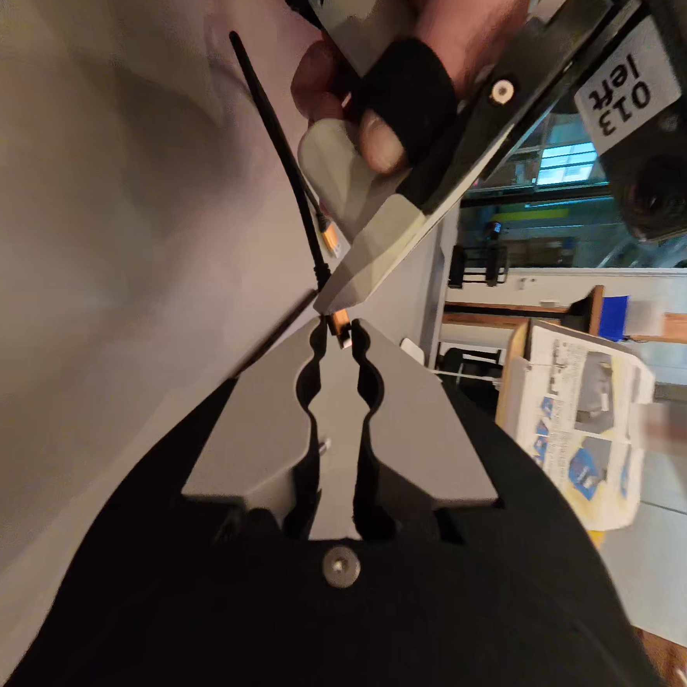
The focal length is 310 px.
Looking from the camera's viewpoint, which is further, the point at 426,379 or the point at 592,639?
the point at 426,379

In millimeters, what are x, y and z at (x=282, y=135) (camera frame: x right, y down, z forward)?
(-32, -108, 167)

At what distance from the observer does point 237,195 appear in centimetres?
18.5

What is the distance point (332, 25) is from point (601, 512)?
663mm

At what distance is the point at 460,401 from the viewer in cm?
8.8

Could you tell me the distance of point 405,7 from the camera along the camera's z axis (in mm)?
112

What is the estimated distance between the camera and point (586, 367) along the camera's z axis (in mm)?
487

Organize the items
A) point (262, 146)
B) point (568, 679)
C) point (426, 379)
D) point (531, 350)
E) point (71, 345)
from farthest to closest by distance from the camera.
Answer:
point (531, 350) > point (262, 146) > point (71, 345) > point (426, 379) > point (568, 679)

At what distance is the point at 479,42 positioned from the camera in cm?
9.8

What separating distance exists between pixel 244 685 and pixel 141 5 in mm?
215

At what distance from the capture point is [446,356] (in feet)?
6.646

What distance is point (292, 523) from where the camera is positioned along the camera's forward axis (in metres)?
0.268

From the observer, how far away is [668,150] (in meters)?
0.121

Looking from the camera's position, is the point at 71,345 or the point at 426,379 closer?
the point at 426,379

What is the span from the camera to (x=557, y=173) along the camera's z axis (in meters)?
4.753

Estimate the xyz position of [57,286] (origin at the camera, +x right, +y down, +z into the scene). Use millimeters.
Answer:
(-106, -21, 116)

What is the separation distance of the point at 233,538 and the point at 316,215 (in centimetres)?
24.4

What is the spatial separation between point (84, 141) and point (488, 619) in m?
0.181

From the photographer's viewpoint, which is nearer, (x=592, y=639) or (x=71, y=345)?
(x=592, y=639)

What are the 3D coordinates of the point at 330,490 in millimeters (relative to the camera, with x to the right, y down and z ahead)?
(-14, 162, 339)

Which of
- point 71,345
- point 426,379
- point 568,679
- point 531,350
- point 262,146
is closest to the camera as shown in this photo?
point 568,679

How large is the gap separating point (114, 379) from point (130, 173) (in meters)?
0.089

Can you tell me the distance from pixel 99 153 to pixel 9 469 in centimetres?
12.2
